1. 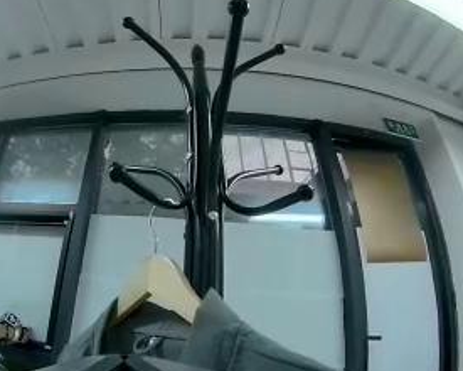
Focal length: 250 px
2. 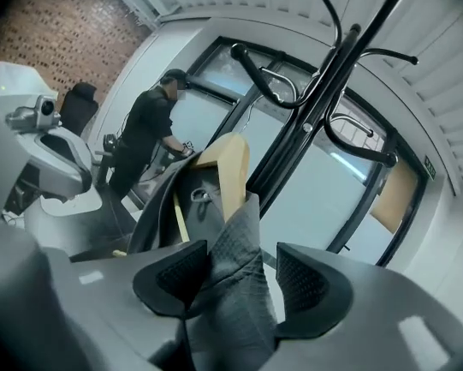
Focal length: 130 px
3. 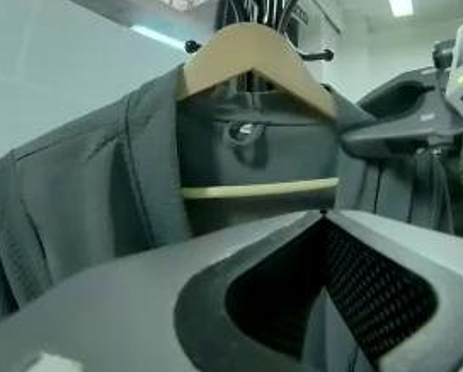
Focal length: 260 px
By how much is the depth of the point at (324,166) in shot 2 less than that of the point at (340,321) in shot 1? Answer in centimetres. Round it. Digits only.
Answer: 33
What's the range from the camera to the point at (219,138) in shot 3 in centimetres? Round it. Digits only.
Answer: 21
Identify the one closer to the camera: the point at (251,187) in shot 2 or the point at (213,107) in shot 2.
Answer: point at (251,187) in shot 2
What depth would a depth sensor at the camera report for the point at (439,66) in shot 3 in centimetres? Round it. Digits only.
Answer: 14
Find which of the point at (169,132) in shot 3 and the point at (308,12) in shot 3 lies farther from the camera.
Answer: point at (308,12) in shot 3
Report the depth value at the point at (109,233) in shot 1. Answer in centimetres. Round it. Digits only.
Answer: 134
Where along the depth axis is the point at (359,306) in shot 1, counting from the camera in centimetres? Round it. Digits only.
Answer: 140
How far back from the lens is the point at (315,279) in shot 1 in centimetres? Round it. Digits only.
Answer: 148
